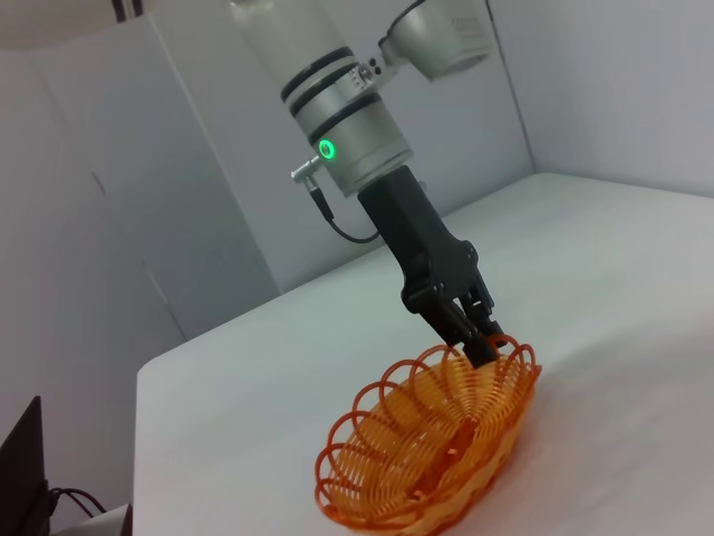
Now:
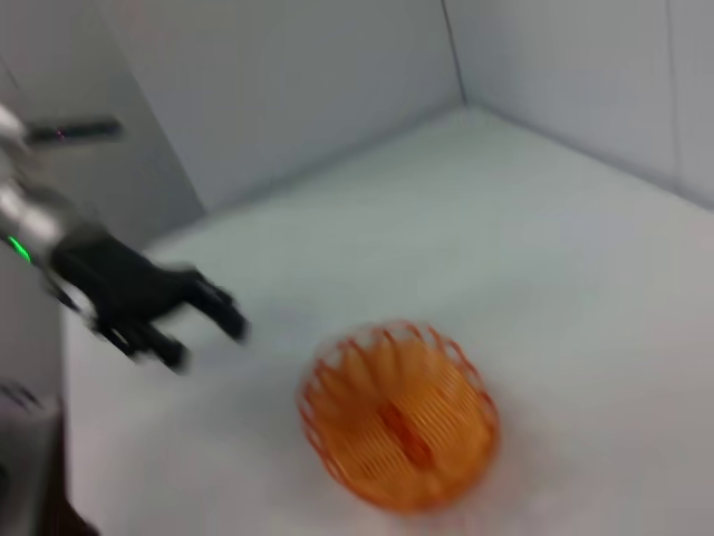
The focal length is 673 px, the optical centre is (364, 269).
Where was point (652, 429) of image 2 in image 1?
out of view
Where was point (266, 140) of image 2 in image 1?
[340, 216]
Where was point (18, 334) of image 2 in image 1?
[91, 447]
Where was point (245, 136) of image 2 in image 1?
[320, 213]
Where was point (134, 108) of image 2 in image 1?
[215, 215]
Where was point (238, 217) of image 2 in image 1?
[312, 291]
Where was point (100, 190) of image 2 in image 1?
[180, 295]
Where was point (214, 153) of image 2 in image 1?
[290, 230]
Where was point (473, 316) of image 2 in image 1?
[573, 339]
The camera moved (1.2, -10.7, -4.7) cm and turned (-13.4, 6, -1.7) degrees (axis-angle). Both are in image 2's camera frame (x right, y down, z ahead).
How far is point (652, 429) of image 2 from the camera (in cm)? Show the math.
In image 1: out of view, so can't triangulate
Depth ≈ 43.8 cm
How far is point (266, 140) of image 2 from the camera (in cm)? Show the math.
In image 1: (340, 216)
Lens distortion: small
Corrected for the turn = (340, 216) rotated by (13.4, -6, 1.7) degrees = (270, 48)
Shift in y = 48 - 140 = -92 px
Pixels from centre = 48 - 269 = -221 px
Depth = (focal length × move down - pixels from centre × move ahead) / shift = (673 × (-10.7) - (-221) × (-4.7)) / (-92) = (-7201.1 - 1038.7) / (-92) = -8239.8 / (-92) = 89.6 cm
